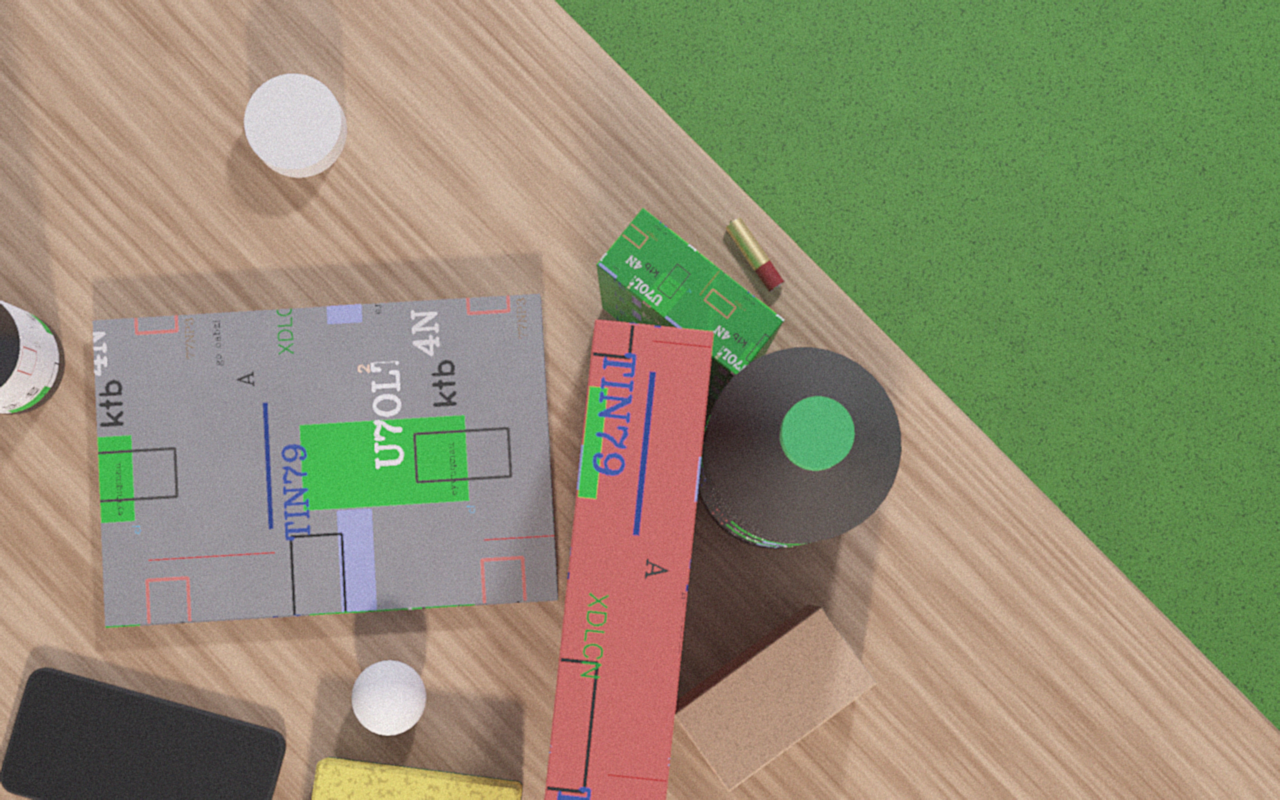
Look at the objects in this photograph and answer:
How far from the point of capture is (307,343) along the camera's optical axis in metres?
1.23

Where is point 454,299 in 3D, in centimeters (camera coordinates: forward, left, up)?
(123.6, 10.2, 5.5)

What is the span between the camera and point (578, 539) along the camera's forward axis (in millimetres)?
953

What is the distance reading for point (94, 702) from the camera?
48.12 inches

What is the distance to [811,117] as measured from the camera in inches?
80.91

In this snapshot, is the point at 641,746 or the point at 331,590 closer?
the point at 641,746

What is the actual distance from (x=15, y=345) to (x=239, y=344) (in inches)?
5.21

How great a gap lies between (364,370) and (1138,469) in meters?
1.00

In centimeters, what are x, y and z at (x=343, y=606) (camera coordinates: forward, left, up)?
(122.2, 16.2, -11.3)

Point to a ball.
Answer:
[388, 697]

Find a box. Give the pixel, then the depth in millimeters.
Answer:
(772, 695), 1139 millimeters

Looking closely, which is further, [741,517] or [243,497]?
[243,497]

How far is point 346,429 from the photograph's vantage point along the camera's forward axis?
123.0 cm

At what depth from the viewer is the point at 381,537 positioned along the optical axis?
1.23 meters

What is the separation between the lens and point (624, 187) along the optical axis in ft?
4.11

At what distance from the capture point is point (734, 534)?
1.19 metres

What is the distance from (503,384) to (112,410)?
0.21 metres

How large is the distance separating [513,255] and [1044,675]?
0.37m

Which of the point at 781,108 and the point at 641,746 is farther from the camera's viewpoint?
the point at 781,108
